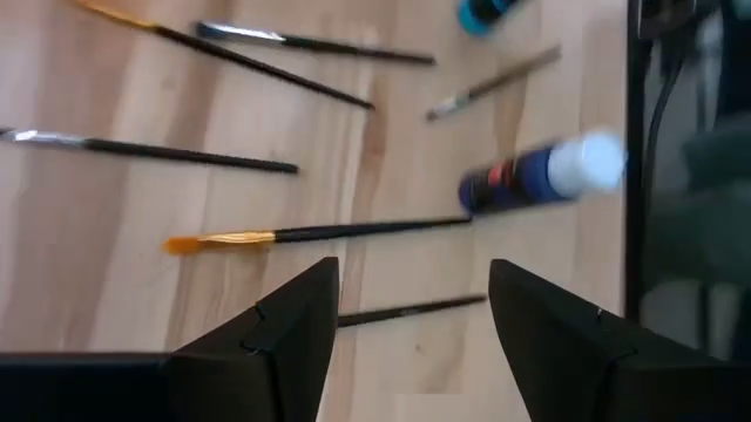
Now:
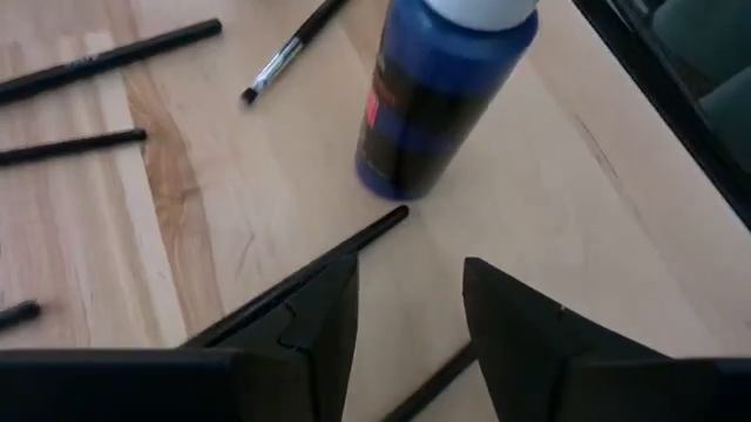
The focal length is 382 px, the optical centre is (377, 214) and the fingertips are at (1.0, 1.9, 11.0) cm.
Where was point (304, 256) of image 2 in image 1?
[413, 213]
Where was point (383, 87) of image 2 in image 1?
[507, 173]
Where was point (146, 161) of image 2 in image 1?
[365, 121]
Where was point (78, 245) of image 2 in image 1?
[321, 148]
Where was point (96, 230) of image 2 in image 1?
[331, 145]
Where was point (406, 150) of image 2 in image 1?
[497, 204]
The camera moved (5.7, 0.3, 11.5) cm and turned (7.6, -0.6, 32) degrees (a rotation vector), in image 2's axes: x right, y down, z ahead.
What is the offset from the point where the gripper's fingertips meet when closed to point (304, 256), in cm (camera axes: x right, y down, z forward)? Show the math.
In image 1: (413, 213)
Lens distortion: small
With the camera's turn undone = (413, 213) rotated by (-7.6, 0.6, -32) degrees = (425, 241)
Disparity in x = 425 - 304 = 121 px
Pixels from centre = 425 - 377 = 48 px
Depth = (focal length * move right - pixels from centre * move ahead) / disparity = (382 * 5.7 - 48 * 11.5) / 121 = (2177.4 - 552) / 121 = 1625.4 / 121 = 13.4 cm
Right of the camera = (x - centre x) * depth / focal length = (304 - 377) * 13.4 / 382 = -2.6 cm
Down from the camera = (y - centre y) * depth / focal length = (256 - 214) * 13.4 / 382 = 1.5 cm
From the fingertips = (right, down, depth) - fingertips = (-2.6, 1.5, 13.4) - (1.0, 1.9, 11.0) = (-3.6, -0.4, 2.4) cm
Between the fingers? no
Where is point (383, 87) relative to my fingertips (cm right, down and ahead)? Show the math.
In image 1: (507, 173)
Lens distortion: small
With the camera's turn undone = (507, 173) rotated by (-7.6, 0.6, -32) degrees = (482, 158)
Disparity in x = 482 - 383 = 99 px
Pixels from centre = 482 - 377 = 105 px
Depth = (focal length * move right - pixels from centre * move ahead) / disparity = (382 * 5.7 - 105 * 11.5) / 99 = (2177.4 - 1207.5) / 99 = 969.9 / 99 = 9.8 cm
Right of the camera = (x - centre x) * depth / focal length = (383 - 377) * 9.8 / 382 = 0.2 cm
Down from the camera = (y - centre y) * depth / focal length = (87 - 214) * 9.8 / 382 = -3.3 cm
From the fingertips = (right, down, depth) - fingertips = (0.2, -3.3, 9.8) - (1.0, 1.9, 11.0) = (-0.8, -5.2, -1.2) cm
Between the fingers? no
